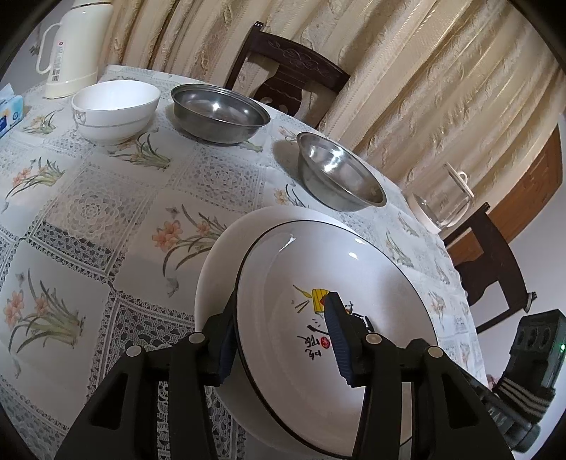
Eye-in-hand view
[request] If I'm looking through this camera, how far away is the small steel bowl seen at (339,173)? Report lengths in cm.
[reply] ~34.9 cm.
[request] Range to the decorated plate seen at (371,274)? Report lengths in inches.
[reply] ~7.8 in.
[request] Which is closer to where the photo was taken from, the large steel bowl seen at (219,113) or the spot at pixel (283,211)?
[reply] The spot at pixel (283,211).
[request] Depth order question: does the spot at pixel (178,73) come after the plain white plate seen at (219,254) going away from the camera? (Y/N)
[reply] Y.
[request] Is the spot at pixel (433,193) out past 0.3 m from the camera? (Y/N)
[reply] Y.
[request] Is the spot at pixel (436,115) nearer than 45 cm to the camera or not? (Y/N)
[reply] N.
